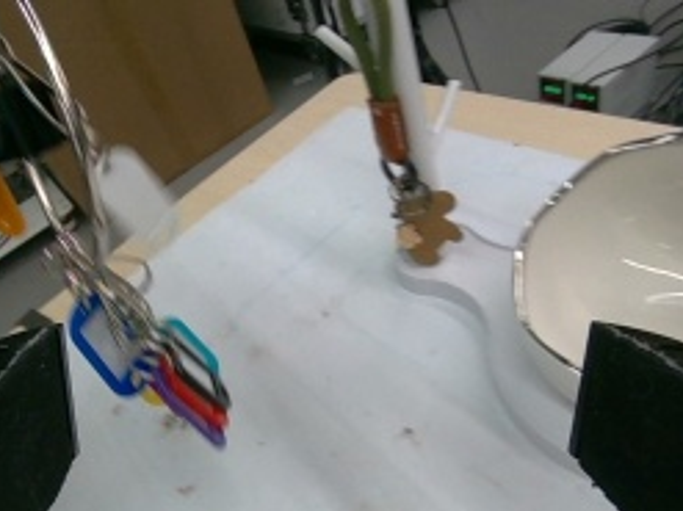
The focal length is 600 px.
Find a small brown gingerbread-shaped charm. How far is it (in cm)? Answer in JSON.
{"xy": [429, 227], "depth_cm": 37.1}
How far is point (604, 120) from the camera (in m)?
0.476
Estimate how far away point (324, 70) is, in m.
2.175
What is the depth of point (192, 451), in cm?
38.2
